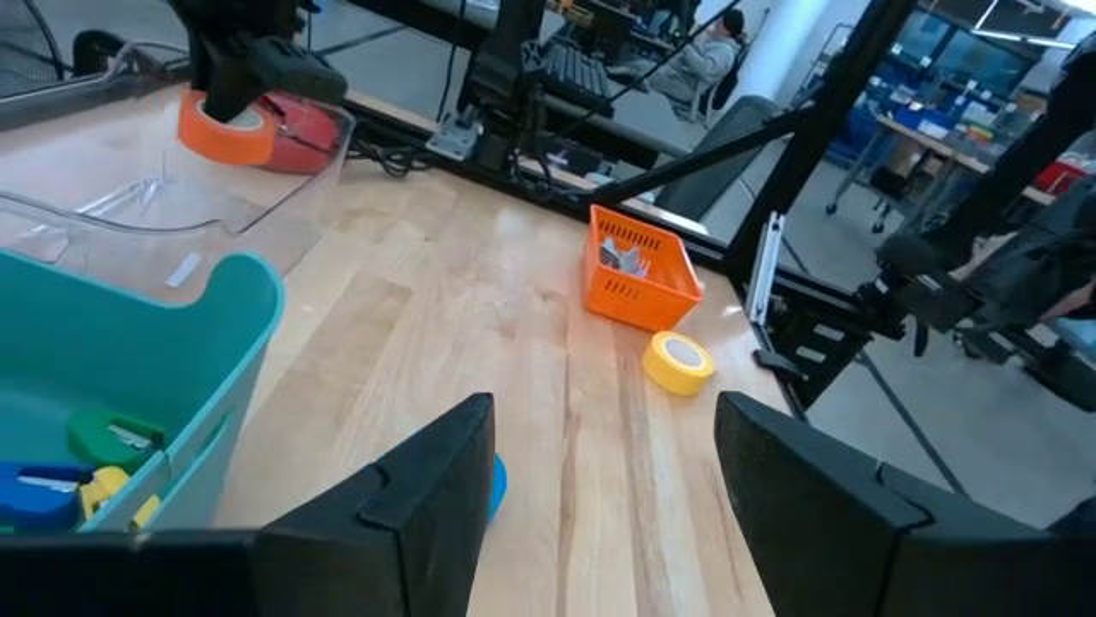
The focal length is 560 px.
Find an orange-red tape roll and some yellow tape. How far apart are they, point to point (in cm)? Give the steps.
Orange-red tape roll: at (233, 144), depth ≈ 39.2 cm
Yellow tape: at (679, 365), depth ≈ 47.4 cm
Gap across the image ≈ 37.3 cm
Depth gap = 47.4 - 39.2 = 8.2 cm
Straight-line distance = √(gap across the image² + depth gap²) = √(37.3² + 8.2²) = 38.2 cm
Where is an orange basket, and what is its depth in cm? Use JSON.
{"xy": [648, 302], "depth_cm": 52.9}
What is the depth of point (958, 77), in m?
4.088
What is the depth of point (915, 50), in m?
4.238
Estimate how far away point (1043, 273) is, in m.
0.596
